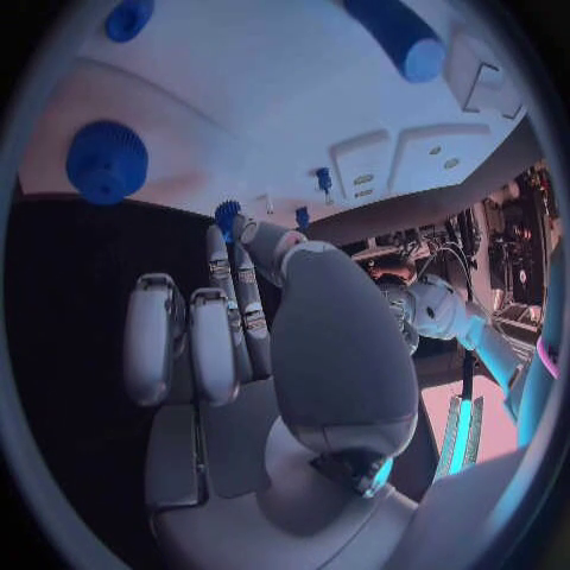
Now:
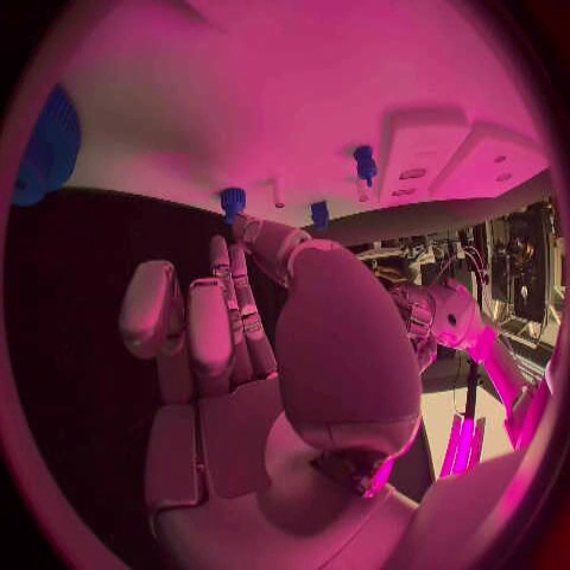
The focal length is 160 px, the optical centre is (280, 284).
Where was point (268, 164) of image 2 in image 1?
[260, 186]
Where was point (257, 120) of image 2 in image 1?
[250, 164]
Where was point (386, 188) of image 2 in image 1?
[348, 192]
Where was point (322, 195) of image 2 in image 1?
[301, 201]
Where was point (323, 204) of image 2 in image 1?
[304, 209]
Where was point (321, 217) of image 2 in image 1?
[303, 221]
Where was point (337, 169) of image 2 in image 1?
[307, 184]
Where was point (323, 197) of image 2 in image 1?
[303, 203]
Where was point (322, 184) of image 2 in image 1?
[299, 195]
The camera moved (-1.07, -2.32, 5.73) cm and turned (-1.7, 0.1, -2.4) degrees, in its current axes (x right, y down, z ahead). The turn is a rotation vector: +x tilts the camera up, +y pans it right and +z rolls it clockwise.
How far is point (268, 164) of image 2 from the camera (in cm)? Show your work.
In image 1: (260, 186)
Lens distortion: too large to triangulate
Depth ≈ 10.0 cm
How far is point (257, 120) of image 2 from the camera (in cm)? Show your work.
In image 1: (250, 164)
Lens distortion: too large to triangulate
Depth ≈ 6.3 cm
